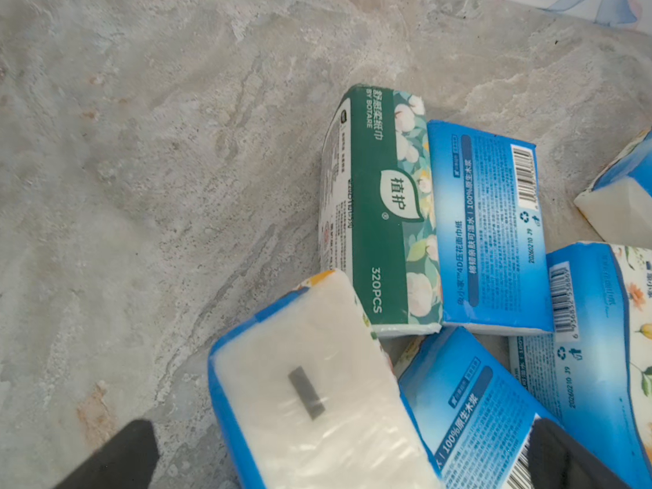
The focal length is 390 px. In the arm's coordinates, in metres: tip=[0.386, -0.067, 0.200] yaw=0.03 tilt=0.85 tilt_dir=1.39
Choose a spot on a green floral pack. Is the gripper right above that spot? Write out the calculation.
Green floral pack: at (387, 207)
Going straight down, the gripper lands at: (311, 413)
Offset right in the image ≈ 0.047 m
Offset up in the image ≈ 0.095 m
Image right, in the arm's axes = (cos(yaw), sin(yaw)) = (cos(0.03), sin(0.03)) = (1.000, 0.030)
Image up, in the arm's axes = (-sin(yaw), cos(yaw)) = (-0.030, 1.000)
Move = offset right · image right + offset up · image up = 0.047 · (1.000, 0.030) + 0.095 · (-0.030, 1.000) = (0.044, 0.096) m
New position = tip + move = (0.386, -0.067) + (0.044, 0.096) = (0.430, 0.029) m
Distance to move = √(0.044² + 0.096²) = 0.106 m
Lined up (within 0.02 m)? 0.106 ≥ 0.02, so no
